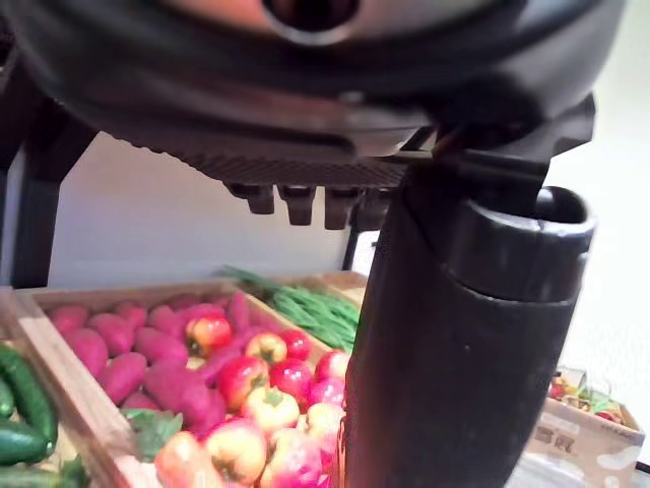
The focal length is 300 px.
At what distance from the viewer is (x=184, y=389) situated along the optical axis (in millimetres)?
390

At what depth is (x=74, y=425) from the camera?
0.337 meters

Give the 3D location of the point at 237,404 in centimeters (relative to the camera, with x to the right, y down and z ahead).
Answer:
(-14.3, 20.6, 44.3)

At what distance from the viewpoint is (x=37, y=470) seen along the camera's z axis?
11.35 inches

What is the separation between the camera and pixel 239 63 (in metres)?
0.041

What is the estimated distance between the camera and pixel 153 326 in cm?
56.5

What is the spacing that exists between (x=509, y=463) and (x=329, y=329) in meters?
0.678

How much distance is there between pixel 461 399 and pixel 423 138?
0.153ft

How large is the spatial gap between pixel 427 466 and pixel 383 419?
1.2 centimetres

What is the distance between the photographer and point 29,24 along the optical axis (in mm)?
38

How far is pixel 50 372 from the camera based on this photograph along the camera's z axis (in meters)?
0.378

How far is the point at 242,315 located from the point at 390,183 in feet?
2.150

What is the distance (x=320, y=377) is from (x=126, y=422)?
11.74 inches

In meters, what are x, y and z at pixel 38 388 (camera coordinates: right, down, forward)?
(-0.350, 0.150, 0.357)

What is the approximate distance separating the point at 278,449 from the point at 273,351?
0.683 ft

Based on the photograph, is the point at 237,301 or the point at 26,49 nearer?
the point at 26,49

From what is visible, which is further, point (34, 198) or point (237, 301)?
point (237, 301)

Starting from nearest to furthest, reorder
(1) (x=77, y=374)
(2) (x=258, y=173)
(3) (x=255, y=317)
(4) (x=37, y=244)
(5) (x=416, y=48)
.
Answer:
(5) (x=416, y=48) < (2) (x=258, y=173) < (1) (x=77, y=374) < (4) (x=37, y=244) < (3) (x=255, y=317)

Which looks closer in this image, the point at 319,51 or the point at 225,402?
the point at 319,51

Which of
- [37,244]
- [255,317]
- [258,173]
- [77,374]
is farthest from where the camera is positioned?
[255,317]

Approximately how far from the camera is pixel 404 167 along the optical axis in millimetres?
65

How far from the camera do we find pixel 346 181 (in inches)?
3.16

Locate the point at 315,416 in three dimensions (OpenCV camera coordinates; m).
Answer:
(-0.029, 0.220, 0.435)
